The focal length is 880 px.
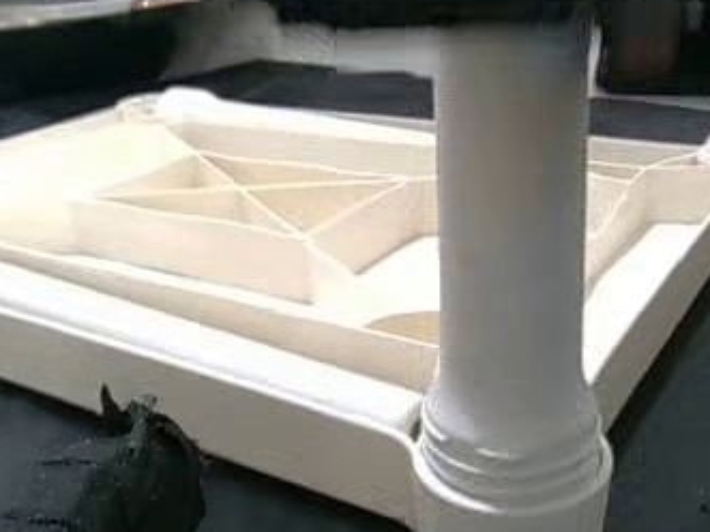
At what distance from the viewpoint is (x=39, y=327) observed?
0.36m

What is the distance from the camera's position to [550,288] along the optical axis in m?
0.20

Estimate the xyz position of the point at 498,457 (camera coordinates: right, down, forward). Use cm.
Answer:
(3.6, 4.9, 21.6)

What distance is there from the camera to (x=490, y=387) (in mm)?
212

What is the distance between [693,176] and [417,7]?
353mm

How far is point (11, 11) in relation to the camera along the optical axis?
0.88 metres

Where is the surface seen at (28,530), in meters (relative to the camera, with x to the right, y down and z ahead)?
(-0.028, 0.023, 0.075)

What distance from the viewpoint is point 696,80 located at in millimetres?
160

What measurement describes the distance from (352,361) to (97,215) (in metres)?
0.24

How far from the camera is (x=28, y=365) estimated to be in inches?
14.46

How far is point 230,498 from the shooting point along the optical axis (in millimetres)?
290

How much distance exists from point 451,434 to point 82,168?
445 mm

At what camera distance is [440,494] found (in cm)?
22.8

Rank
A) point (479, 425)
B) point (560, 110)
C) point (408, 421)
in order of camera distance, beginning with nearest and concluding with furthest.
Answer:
point (560, 110), point (479, 425), point (408, 421)

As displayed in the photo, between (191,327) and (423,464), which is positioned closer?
(423,464)

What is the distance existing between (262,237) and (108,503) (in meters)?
0.35

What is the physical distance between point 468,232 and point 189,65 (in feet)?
2.88

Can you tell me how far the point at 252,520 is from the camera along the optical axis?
10.97 inches

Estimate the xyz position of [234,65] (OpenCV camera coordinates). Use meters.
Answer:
(-0.137, -0.230, 1.045)

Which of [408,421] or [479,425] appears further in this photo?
[408,421]

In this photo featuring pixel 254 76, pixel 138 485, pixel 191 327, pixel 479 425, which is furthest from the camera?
pixel 254 76

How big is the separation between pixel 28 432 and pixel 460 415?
0.20 meters

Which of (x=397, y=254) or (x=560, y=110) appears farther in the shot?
(x=397, y=254)
